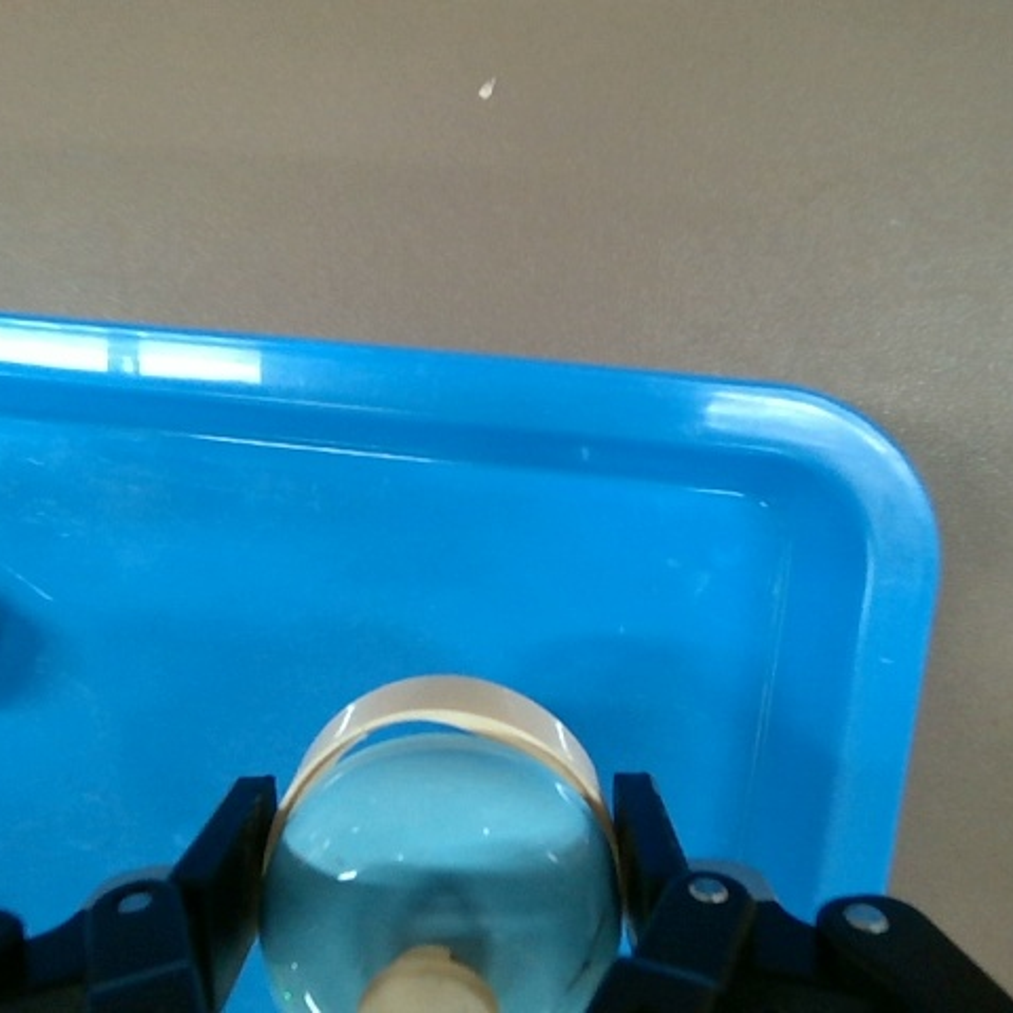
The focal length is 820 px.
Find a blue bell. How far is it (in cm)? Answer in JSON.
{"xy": [444, 845], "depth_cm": 12.2}
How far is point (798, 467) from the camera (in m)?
0.164
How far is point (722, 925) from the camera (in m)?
0.104
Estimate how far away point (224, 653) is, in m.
0.212
